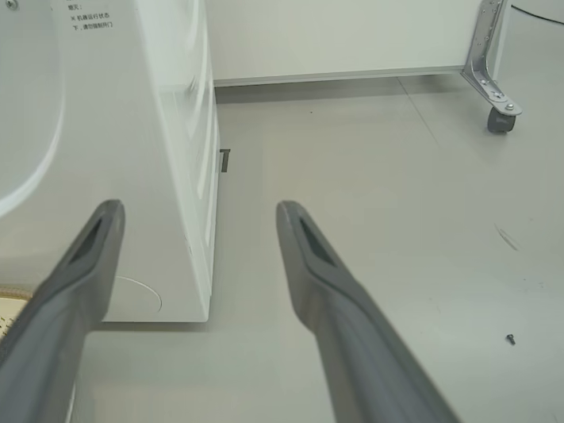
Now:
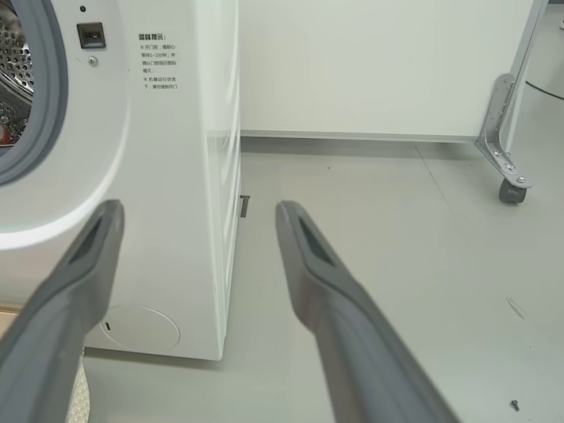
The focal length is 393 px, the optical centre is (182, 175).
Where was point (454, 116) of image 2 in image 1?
[437, 44]
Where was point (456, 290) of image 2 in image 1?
[446, 227]
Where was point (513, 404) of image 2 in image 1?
[509, 338]
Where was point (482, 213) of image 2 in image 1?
[471, 146]
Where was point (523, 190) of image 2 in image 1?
[512, 117]
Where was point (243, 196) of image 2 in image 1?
[223, 150]
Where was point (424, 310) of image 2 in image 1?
[415, 250]
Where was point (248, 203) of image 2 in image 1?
[228, 157]
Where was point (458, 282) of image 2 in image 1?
[448, 218]
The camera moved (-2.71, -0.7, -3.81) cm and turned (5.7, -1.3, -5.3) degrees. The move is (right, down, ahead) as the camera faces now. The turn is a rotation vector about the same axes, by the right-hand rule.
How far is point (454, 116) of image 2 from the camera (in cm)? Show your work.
Match in image 1: (437, 44)
Lens distortion: small
Corrected for the turn = (437, 44) rotated by (-5.7, 1.3, 5.3) degrees = (452, 108)
Parallax in y = 108 - 116 = -8 px, too small to triangulate
Depth ≈ 81.6 cm
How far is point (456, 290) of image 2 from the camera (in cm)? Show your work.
Match in image 1: (446, 227)
Lens distortion: small
Corrected for the turn = (446, 227) rotated by (-5.7, 1.3, 5.3) degrees = (457, 294)
Parallax in y = 294 - 290 = 4 px, too small to triangulate
Depth ≈ 59.8 cm
